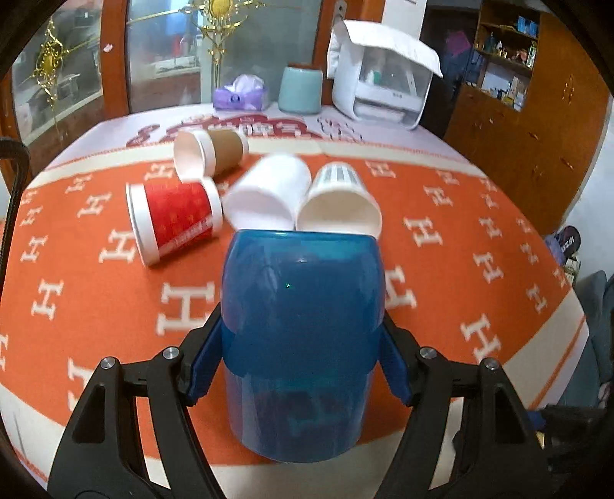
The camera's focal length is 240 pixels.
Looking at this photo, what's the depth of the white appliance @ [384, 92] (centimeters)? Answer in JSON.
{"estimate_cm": 50.3}
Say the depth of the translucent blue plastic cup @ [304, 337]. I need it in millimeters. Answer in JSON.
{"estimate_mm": 80}
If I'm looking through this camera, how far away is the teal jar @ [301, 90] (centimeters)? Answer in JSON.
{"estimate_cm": 50.1}
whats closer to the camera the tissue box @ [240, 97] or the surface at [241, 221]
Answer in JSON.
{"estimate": "surface at [241, 221]"}
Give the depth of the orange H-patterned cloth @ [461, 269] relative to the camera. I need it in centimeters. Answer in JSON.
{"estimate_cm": 23.3}
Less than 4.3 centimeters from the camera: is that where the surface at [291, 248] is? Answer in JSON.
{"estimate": false}
